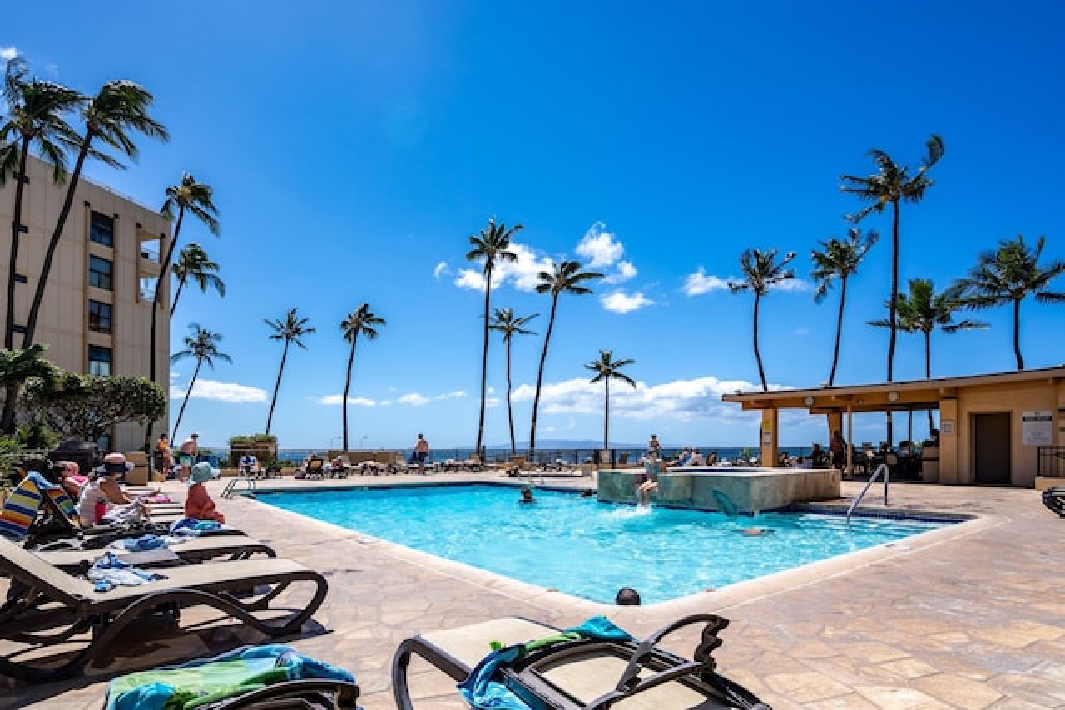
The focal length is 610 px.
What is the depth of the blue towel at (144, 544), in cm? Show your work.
Edge pixels: (123, 547), (164, 539)
Real size ≈ 31.9 cm
Size in pixels = √((164 − 123)² + (547 − 539)²) = 42 px
Depth = focal length × real size ÷ size in pixels = 610 × 31.9 ÷ 42 = 463.3 cm
